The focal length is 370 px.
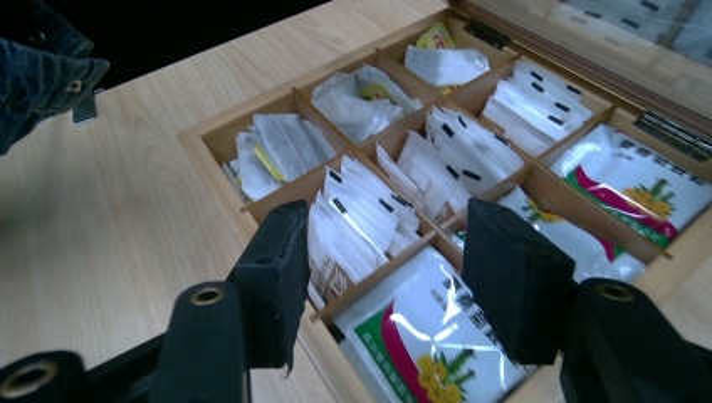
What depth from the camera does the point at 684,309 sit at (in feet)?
0.710

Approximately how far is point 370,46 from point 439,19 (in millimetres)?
64

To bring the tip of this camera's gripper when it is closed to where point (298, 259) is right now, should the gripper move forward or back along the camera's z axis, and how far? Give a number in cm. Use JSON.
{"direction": "back", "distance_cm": 2.8}

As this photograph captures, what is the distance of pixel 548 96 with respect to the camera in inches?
9.32

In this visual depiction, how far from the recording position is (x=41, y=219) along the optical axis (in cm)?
28.7

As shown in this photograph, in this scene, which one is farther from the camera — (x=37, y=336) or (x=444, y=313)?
(x=37, y=336)

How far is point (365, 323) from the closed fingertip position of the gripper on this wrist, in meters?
0.071

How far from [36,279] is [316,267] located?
0.219 m

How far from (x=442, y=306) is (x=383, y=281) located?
0.093ft

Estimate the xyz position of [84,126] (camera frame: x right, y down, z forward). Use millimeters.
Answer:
(-261, -72, 349)

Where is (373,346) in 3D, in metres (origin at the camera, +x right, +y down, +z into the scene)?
(0.008, 0.063, 0.159)

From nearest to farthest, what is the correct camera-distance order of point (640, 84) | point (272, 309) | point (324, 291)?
point (272, 309) → point (324, 291) → point (640, 84)

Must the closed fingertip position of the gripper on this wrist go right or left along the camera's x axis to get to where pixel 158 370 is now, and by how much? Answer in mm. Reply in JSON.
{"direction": "left", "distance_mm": 36}

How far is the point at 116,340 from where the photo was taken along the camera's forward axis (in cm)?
22.8

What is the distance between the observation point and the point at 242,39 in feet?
1.378

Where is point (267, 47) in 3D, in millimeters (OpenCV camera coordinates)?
(-98, -171, 406)

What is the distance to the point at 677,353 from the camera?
52 mm

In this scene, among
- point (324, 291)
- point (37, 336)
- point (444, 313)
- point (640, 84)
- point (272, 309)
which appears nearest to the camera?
point (272, 309)

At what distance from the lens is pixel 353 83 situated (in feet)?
0.851

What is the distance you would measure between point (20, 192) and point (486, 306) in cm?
38.4

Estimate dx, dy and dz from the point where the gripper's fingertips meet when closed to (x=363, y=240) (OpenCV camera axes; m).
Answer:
(-0.005, 0.013, 0.065)

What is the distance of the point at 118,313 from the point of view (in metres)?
0.238

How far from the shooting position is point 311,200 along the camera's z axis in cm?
20.2

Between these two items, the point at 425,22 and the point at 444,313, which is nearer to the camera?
the point at 444,313

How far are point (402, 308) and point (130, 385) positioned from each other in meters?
0.118

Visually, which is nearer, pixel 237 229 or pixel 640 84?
pixel 237 229

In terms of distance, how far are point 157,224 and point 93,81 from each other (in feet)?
0.347
